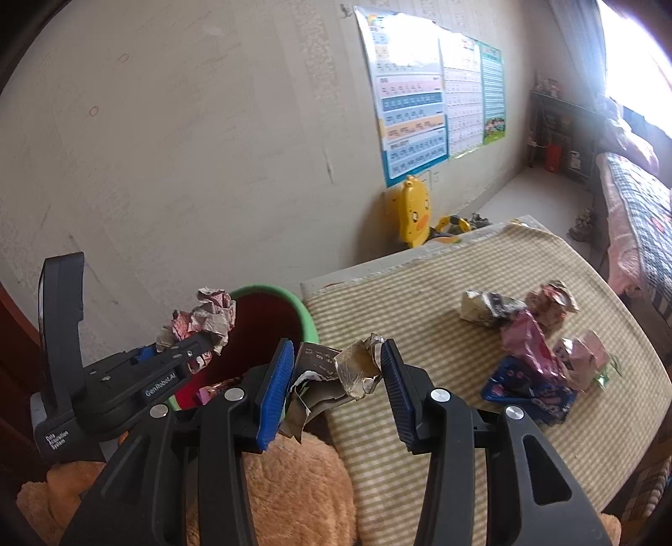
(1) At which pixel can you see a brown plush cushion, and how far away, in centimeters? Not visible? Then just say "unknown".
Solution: 286,483, 17.5 centimetres
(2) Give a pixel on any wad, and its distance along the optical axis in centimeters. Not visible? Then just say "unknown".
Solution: 202,319, 20.2 centimetres
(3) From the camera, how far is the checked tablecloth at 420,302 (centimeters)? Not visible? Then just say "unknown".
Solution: 36.1 centimetres.
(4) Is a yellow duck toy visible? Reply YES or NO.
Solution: YES.
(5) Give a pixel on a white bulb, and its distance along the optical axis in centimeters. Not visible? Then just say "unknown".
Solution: unknown
